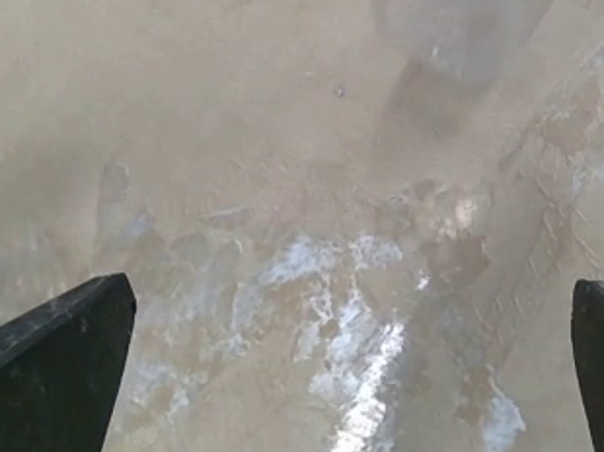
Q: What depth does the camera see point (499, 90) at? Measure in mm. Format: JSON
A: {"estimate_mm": 330}
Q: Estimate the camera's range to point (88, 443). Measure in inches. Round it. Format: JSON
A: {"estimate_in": 5}
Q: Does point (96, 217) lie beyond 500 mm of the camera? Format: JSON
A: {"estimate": false}
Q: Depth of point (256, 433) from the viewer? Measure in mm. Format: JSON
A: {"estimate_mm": 290}
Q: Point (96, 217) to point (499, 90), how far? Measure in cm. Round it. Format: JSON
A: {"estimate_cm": 18}
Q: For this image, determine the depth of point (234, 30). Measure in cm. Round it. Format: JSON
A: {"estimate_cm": 37}
